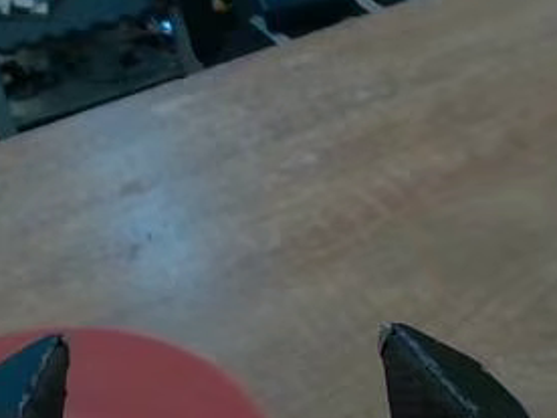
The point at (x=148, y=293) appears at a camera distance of 38.1 cm.
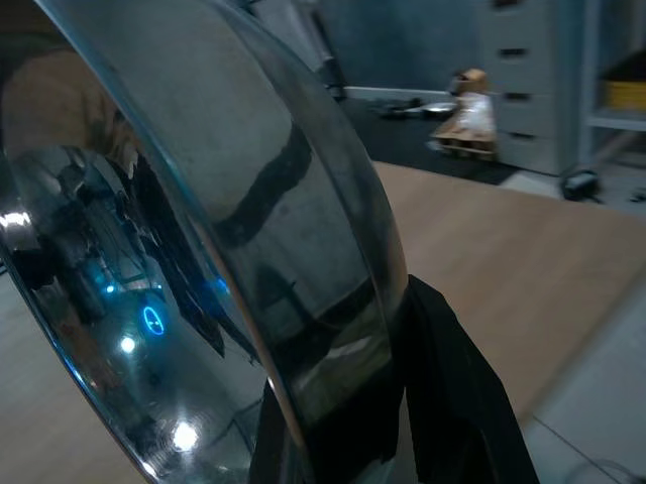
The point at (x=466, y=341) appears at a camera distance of 7.3 cm.
